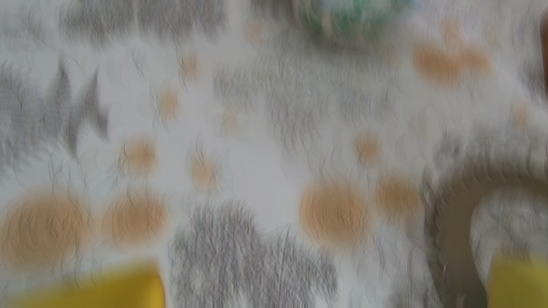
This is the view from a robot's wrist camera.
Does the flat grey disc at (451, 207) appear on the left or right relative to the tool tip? right
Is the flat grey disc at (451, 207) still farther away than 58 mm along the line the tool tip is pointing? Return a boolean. true
